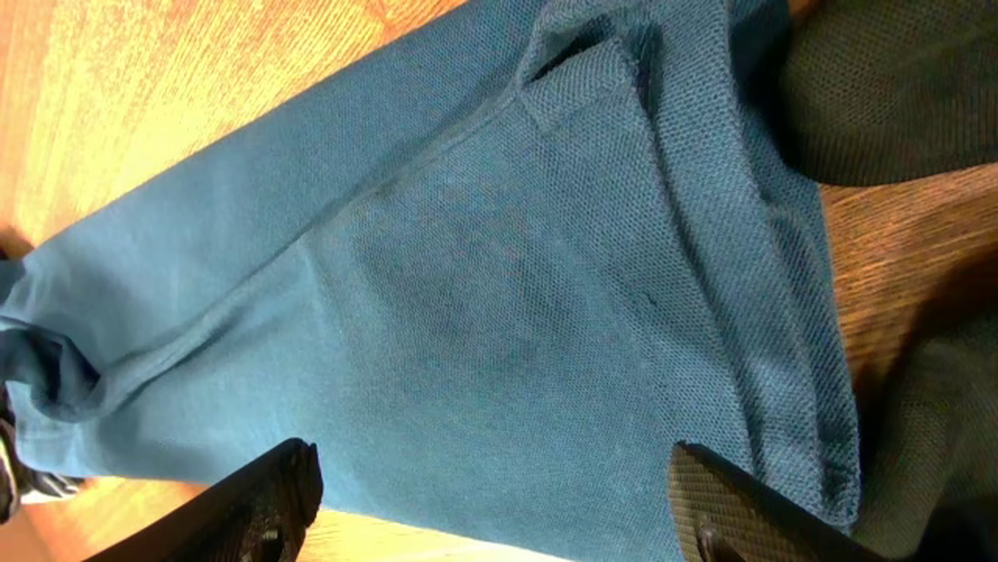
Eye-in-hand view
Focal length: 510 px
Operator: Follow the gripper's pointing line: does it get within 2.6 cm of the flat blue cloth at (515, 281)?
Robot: Yes
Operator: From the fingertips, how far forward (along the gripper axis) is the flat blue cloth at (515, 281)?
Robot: 6.3 cm
